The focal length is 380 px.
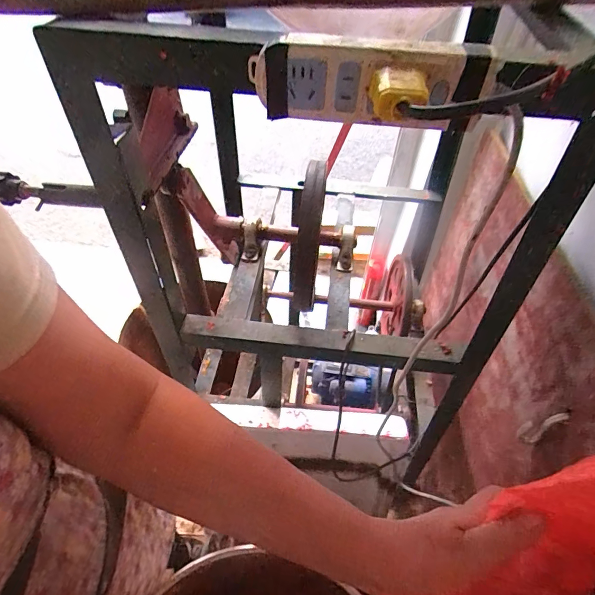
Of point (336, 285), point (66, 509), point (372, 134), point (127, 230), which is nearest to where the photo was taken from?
point (66, 509)

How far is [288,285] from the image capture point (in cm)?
109.1

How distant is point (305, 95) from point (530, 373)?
62.5 centimetres

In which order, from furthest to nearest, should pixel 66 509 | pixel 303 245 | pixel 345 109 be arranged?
1. pixel 303 245
2. pixel 66 509
3. pixel 345 109

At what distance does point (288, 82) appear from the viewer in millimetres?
285

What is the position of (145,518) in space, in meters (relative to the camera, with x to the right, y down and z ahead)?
(-0.196, 0.285, 0.495)

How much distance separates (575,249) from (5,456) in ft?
2.600

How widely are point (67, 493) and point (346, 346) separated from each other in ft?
1.288

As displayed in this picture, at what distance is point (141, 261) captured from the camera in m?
0.490

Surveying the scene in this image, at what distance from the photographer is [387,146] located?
8.377 ft

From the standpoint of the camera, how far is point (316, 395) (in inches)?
51.97

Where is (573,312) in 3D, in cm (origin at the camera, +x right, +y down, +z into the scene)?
(41.7, 2.3, 58.0)

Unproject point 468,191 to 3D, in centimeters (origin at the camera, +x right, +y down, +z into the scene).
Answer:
(42.5, -26.3, 95.1)

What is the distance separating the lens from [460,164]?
1.028 metres

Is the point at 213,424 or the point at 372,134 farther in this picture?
the point at 372,134

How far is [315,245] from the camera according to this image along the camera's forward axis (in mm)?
790

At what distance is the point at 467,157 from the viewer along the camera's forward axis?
0.994m

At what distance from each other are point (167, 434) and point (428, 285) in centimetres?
108.6

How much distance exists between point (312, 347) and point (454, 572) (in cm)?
37.6

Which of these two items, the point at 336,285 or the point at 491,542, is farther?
the point at 336,285

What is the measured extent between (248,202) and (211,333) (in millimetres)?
421

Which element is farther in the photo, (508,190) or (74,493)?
(508,190)

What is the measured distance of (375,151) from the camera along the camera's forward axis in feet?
8.512
